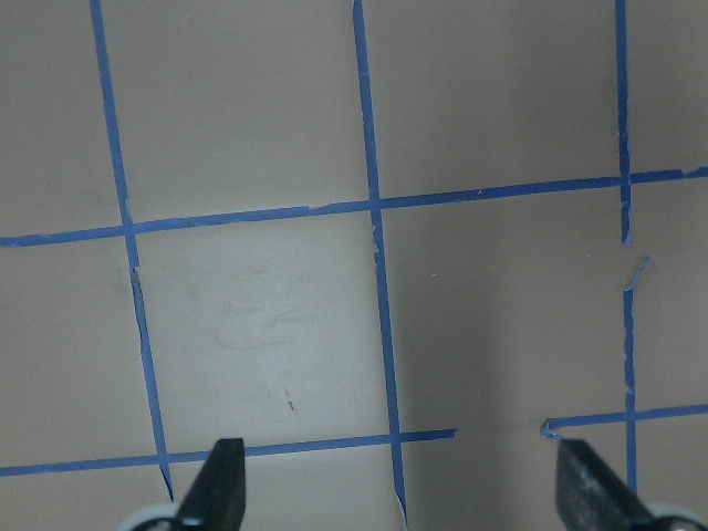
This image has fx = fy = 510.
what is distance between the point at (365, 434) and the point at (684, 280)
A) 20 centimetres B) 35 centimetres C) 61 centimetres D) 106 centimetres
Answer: B
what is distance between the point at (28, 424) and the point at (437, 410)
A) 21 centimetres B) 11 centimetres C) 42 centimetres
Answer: C
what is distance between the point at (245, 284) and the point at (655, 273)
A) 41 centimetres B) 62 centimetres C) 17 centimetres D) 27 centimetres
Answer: A
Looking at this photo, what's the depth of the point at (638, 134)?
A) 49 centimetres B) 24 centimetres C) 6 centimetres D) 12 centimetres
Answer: A
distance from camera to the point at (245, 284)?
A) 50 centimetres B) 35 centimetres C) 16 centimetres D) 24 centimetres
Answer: A
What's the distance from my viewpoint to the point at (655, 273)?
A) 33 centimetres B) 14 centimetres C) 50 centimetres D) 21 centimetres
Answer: C
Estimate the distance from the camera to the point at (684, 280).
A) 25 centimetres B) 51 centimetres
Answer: B
